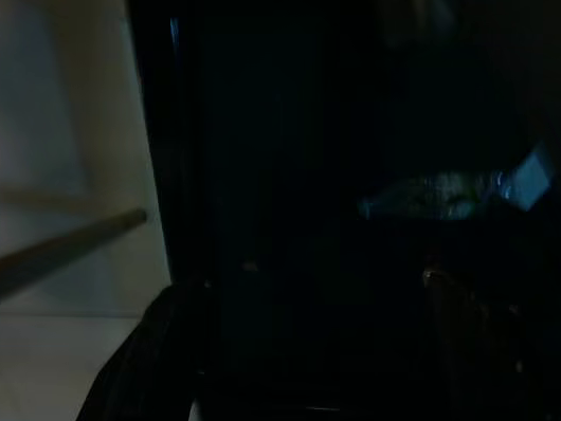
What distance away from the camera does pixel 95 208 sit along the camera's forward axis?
0.776 meters

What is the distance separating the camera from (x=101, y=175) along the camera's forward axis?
0.754 m

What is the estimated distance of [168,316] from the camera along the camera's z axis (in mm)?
85

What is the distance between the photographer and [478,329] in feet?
0.272

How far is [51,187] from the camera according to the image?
2.530ft

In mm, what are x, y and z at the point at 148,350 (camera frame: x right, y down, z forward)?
(-24, 25, 77)

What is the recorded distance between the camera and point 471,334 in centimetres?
8.6

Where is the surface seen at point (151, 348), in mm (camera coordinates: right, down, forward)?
(-23, 25, 78)

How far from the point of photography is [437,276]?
0.358 feet

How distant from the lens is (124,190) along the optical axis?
75.8 cm

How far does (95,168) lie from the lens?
752mm
